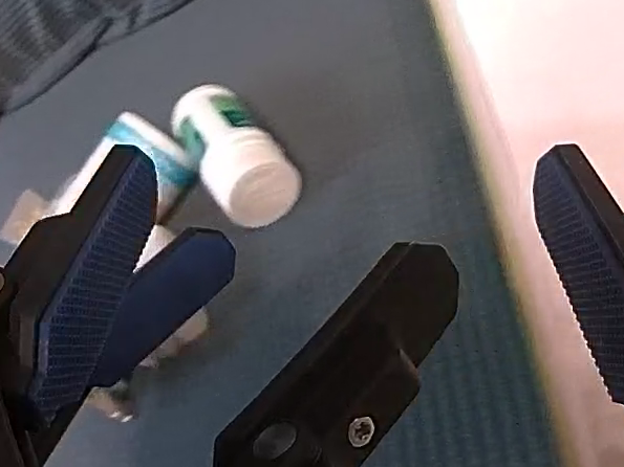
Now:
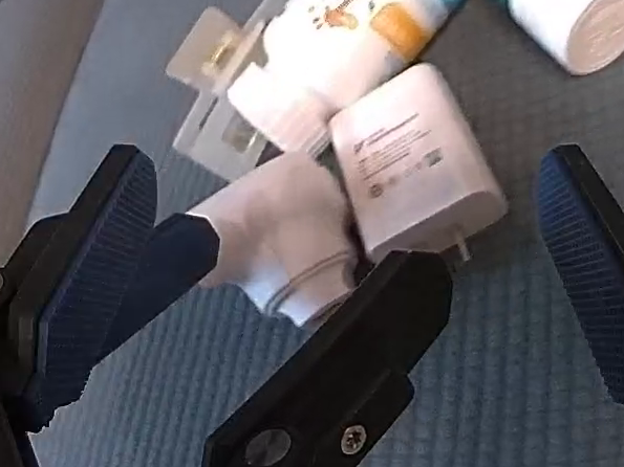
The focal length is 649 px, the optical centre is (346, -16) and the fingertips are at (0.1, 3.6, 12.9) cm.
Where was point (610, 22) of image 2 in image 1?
[262, 192]
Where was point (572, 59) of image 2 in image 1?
[241, 218]
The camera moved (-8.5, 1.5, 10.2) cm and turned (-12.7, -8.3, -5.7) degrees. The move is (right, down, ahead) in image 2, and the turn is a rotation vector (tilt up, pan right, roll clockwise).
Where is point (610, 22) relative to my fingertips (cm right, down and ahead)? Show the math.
Match in image 1: (262, 192)
Lens distortion: too large to triangulate
Depth: about 19.4 cm
Right of the camera: about 8.4 cm
Down from the camera: about 1.2 cm
Offset = (right, down, depth) - fingertips = (8.4, 1.2, 19.4) - (0.1, 3.6, 12.9) = (8.3, -2.4, 6.5) cm
Would closing now pinch that exact spot? no
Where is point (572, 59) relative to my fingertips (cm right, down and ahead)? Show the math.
Match in image 1: (241, 218)
Lens distortion: too large to triangulate
Depth: about 19.6 cm
Right of the camera: about 7.2 cm
Down from the camera: about 2.4 cm
Offset = (right, down, depth) - fingertips = (7.2, 2.4, 19.6) - (0.1, 3.6, 12.9) = (7.1, -1.2, 6.7) cm
Would closing now pinch that exact spot? no
